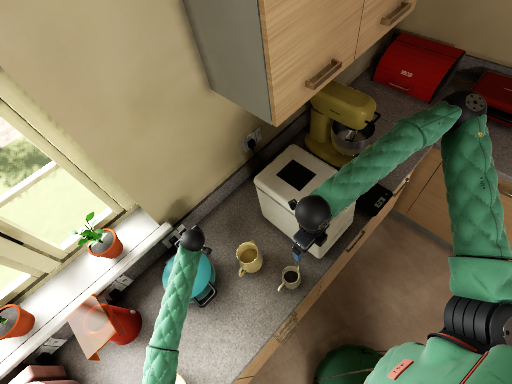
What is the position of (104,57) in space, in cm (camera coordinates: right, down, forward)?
(-38.0, -33.7, 69.0)

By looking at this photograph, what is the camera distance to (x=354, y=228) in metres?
1.242

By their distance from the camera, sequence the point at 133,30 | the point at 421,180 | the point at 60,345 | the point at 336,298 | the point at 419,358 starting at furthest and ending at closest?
the point at 336,298 → the point at 421,180 → the point at 60,345 → the point at 133,30 → the point at 419,358

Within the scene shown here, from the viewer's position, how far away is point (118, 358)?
1.089 metres

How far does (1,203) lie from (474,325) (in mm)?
1337

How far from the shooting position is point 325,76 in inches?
31.91

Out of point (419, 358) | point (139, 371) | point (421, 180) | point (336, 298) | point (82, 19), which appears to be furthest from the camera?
point (336, 298)

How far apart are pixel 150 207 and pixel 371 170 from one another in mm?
830

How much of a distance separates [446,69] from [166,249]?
1.730 meters

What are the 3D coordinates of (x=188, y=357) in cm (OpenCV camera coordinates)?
(-25.9, 63.6, 105.7)

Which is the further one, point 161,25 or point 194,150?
point 194,150

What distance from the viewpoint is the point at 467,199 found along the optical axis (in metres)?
0.673

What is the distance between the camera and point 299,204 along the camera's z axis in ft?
2.206

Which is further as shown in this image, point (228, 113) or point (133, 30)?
point (228, 113)

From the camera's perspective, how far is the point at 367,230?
1689 mm

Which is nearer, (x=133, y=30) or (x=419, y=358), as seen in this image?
(x=419, y=358)

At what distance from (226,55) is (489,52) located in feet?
5.338

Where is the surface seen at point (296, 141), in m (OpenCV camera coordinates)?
(0.230, -0.287, 1.564)

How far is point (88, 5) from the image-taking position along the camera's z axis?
61.1 centimetres

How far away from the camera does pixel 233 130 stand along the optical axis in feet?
3.943

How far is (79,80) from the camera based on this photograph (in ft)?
2.227

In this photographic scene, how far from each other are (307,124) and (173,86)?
37.05 inches

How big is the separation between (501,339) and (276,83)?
2.496 ft
